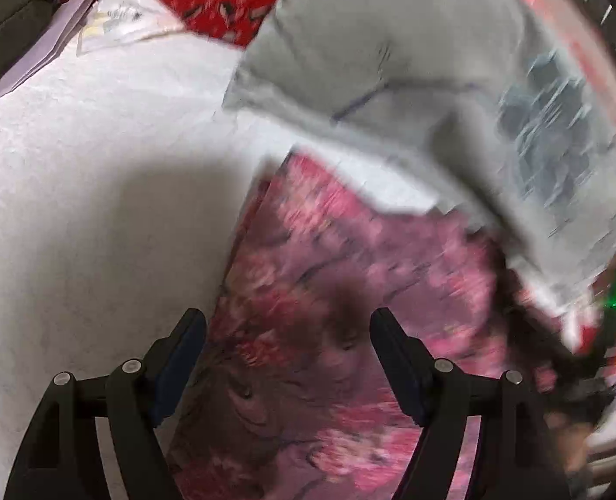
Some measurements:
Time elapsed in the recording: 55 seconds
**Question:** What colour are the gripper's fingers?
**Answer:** The gripper's fingers are black.

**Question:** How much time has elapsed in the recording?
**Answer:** 55 seconds

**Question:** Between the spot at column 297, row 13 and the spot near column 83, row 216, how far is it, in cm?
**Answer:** 21.6 cm

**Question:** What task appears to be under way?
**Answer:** Handling or folding cloth

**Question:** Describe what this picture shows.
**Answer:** A black two-fingered gripper is over a floral pink and purple cloth on a pale surface, with a grey fabric item bearing a darker design nearby.

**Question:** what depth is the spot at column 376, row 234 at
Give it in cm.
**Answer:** 16.3 cm

